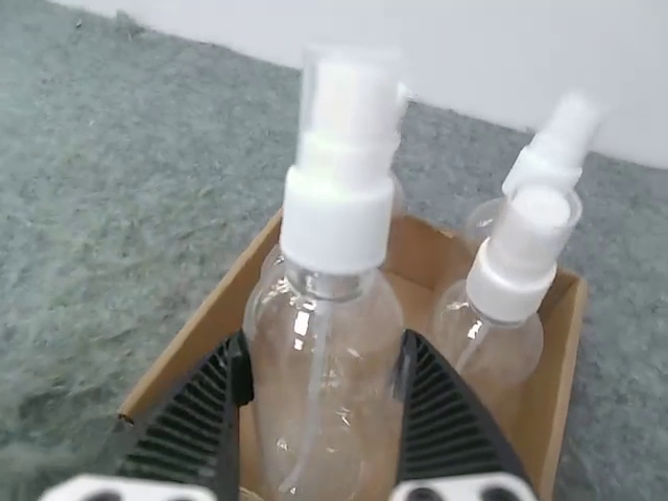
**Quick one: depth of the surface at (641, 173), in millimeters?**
approximately 355 mm

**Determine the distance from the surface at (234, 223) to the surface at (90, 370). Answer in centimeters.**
approximately 11.6 cm

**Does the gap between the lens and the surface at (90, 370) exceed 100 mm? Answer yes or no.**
yes

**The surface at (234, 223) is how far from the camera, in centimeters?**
approximately 30.3 cm

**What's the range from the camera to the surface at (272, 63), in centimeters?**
approximately 43.8 cm

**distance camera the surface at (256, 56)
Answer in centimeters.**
approximately 44.3 cm

